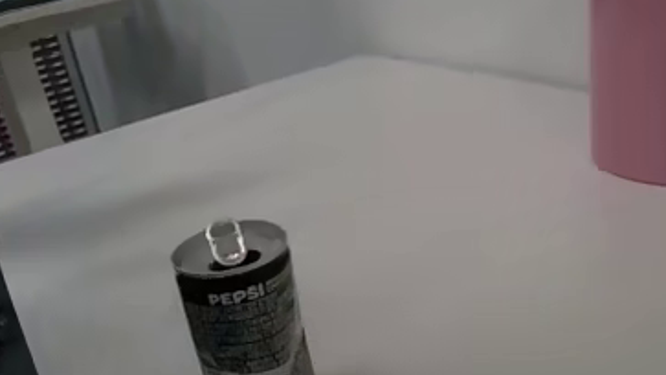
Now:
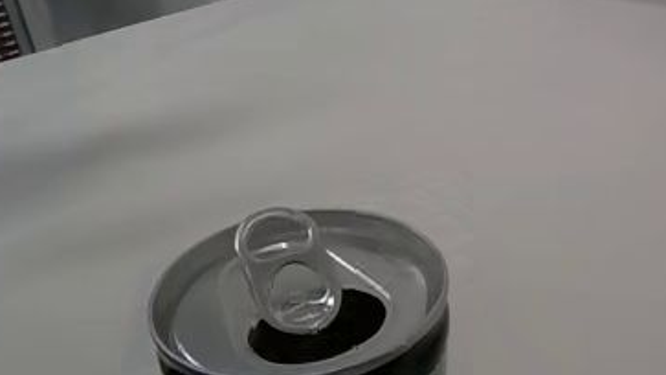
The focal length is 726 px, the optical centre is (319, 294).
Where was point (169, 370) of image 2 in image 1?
[178, 277]
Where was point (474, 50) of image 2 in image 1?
[426, 130]
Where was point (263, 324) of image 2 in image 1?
[215, 261]
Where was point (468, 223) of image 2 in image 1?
[385, 247]
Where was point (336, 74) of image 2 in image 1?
[324, 149]
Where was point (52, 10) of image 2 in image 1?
[113, 88]
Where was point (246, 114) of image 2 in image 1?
[256, 179]
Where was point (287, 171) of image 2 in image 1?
[277, 218]
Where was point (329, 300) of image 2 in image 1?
[240, 252]
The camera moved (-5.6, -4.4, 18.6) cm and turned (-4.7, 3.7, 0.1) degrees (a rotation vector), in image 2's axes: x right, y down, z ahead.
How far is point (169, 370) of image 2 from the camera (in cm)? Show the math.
In image 1: (178, 277)
Lens distortion: small
Without the rotation = (178, 277) rotated by (4.7, -3.7, -0.1) degrees = (128, 217)
Disparity in y = 217 - 370 = -153 px
Pixels from centre = 217 - 294 = -77 px
Depth = (focal length · move down - pixels from centre · move ahead) / disparity = (726 · (-4.4) - (-77) · 18.6) / (-153) = (-3194.4 - (-1432.2)) / (-153) = -1762.2 / (-153) = 11.5 cm
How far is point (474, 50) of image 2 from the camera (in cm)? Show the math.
In image 1: (426, 130)
Lens distortion: small
Without the rotation = (426, 130) rotated by (4.7, -3.7, -0.1) degrees = (380, 67)
Disparity in x = 380 - 474 = -94 px
Pixels from centre = 380 - 319 = 61 px
Depth = (focal length · move right - pixels from centre · move ahead) / disparity = (726 · (-5.6) - 61 · 18.6) / (-94) = (-4065.6 - 1134.6) / (-94) = -5200.2 / (-94) = 55.3 cm
